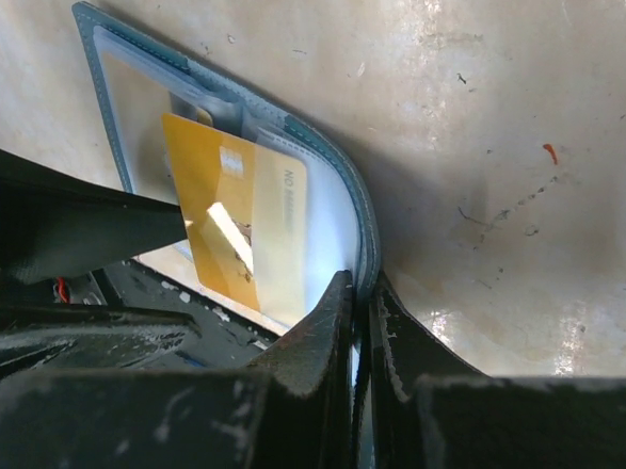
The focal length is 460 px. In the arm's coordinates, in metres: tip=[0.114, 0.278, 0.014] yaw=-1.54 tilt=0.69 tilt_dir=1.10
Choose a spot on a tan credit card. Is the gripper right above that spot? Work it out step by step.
Tan credit card: pixel (239, 180)
Going straight down, the gripper lands at: (374, 270)
Error right in the image ~ -0.048 m
Error up in the image ~ 0.023 m
Image right, in the arm's axes = (cos(yaw), sin(yaw)) = (cos(-1.54), sin(-1.54)) = (0.031, -1.000)
Image up, in the arm's axes = (-sin(yaw), cos(yaw)) = (1.000, 0.031)
Move = error right * image right + error up * image up = -0.048 * (0.031, -1.000) + 0.023 * (1.000, 0.031) = (0.022, 0.049) m
Goal = tip + move = (0.114, 0.278) + (0.022, 0.049) = (0.136, 0.327) m
Distance to move = sqrt(0.022**2 + 0.049**2) = 0.054 m
Lined up (within 0.02 m)? 0.054 >= 0.02, so no
